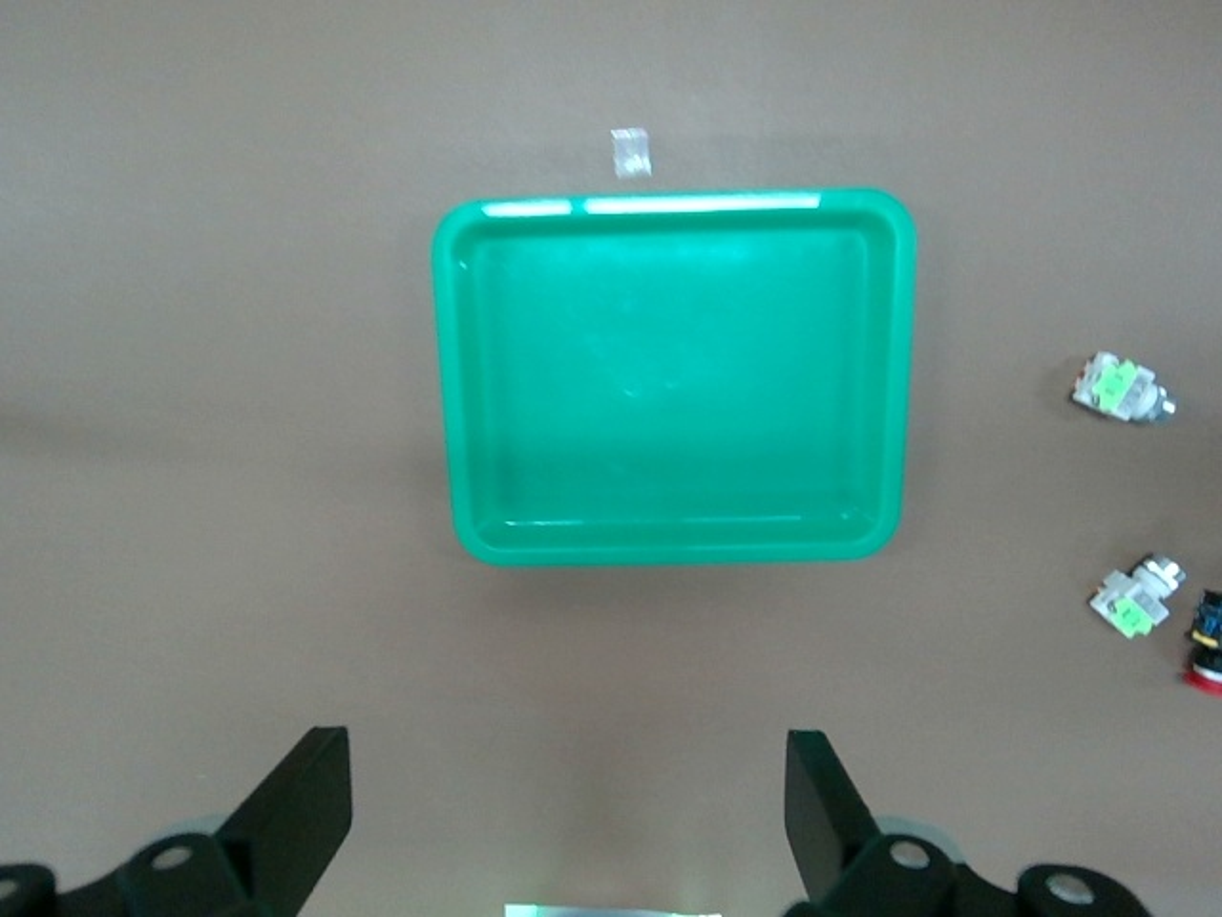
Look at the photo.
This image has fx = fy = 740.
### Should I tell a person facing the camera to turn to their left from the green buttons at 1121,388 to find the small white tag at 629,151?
No.

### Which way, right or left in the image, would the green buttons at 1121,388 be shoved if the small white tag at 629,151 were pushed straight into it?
Right.

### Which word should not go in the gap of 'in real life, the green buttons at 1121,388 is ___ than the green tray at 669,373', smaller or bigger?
Bigger.

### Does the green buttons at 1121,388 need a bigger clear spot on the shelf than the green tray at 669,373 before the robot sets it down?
No.

